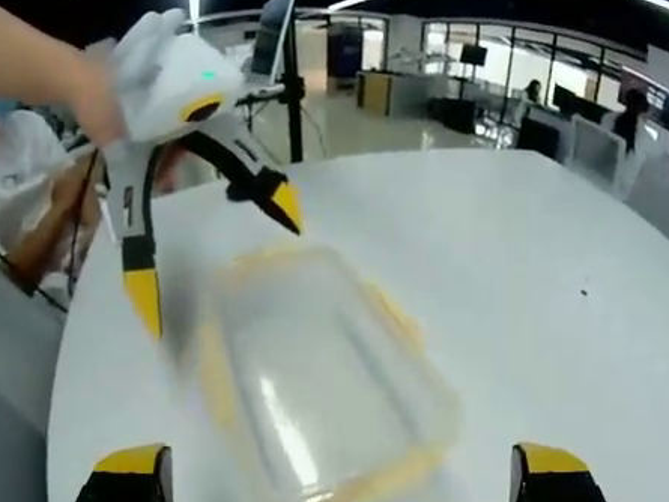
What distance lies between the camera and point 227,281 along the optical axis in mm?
329

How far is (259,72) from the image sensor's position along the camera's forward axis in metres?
0.64

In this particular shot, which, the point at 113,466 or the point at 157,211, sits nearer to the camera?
the point at 113,466

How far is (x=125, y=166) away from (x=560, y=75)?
544.2 centimetres

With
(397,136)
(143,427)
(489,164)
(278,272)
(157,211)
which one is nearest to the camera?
(143,427)

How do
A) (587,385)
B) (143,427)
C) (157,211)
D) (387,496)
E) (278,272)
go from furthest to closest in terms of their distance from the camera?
(157,211) → (278,272) → (587,385) → (143,427) → (387,496)

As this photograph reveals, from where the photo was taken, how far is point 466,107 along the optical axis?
403.0cm

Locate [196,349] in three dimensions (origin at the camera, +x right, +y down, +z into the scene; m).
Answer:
(-0.123, 0.084, 0.253)

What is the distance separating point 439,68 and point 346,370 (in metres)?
5.37

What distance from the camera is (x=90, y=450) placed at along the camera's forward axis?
160 millimetres

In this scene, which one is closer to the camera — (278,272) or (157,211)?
(278,272)

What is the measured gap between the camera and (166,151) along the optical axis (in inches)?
8.56

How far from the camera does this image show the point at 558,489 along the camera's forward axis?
0.06m

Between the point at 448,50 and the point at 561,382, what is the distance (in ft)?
17.73

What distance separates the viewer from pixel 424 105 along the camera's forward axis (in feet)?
14.19

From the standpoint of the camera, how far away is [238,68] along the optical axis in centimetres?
16.4

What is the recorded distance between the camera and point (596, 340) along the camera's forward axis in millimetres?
250

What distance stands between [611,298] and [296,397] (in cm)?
41.4

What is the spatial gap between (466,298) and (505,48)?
5312 mm

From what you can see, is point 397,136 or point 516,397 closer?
point 516,397

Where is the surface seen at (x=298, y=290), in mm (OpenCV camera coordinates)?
(-36, 40, 317)

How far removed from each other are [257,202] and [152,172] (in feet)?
0.34

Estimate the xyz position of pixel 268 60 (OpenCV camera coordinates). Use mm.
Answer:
(-138, -409, 580)
